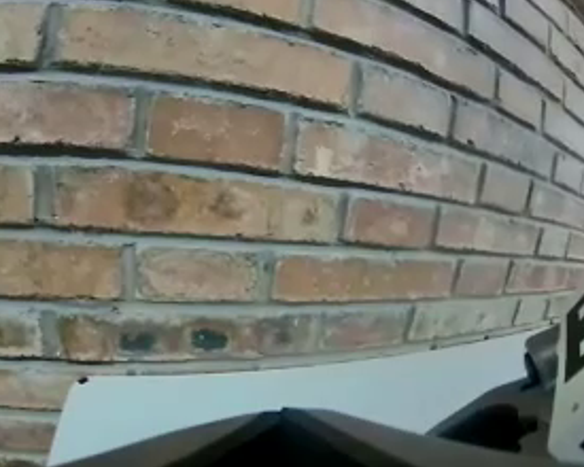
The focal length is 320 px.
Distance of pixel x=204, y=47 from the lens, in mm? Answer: 217 millimeters
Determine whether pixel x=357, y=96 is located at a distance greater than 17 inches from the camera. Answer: no
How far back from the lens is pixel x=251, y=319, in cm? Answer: 28.3 centimeters
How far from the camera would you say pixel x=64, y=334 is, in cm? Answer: 22.2 centimeters
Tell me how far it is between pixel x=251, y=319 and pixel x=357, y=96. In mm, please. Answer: 221 millimeters
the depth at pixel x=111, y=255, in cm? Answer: 22.5 centimeters
